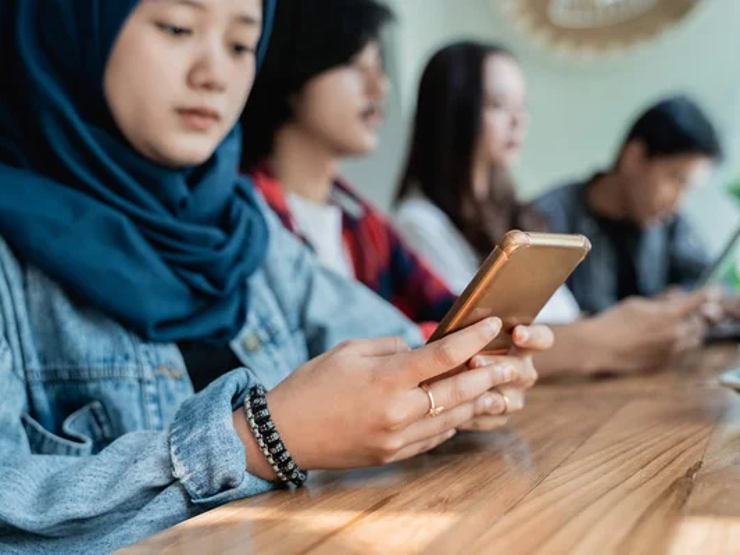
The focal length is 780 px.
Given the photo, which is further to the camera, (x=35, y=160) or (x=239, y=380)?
(x=35, y=160)

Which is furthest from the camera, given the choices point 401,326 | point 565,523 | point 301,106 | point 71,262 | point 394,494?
point 301,106

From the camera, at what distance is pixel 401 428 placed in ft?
1.75

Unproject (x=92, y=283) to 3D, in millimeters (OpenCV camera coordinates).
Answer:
(-243, 5, 681)

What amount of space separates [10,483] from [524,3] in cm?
257

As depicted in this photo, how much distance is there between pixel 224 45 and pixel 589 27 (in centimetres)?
223

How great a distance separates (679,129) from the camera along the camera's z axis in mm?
2191

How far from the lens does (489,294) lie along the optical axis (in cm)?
52

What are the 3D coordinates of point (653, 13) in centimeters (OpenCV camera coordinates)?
(98, -91, 268)

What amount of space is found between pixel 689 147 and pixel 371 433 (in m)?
1.95

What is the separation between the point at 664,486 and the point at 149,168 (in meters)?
0.56

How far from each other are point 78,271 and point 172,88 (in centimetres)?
20

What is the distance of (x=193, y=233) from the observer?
79cm

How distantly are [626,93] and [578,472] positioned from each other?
102 inches

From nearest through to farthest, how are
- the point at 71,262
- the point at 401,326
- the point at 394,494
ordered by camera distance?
the point at 394,494 < the point at 71,262 < the point at 401,326

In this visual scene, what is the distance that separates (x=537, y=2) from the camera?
268 cm

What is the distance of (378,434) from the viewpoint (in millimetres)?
523

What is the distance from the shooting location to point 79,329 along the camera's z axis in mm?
691

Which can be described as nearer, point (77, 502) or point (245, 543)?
point (245, 543)

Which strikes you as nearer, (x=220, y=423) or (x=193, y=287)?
(x=220, y=423)

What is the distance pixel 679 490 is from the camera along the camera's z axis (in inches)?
16.6

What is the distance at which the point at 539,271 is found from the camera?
53cm

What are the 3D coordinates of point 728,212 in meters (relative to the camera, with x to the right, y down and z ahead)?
(1.26, -0.23, 2.72)
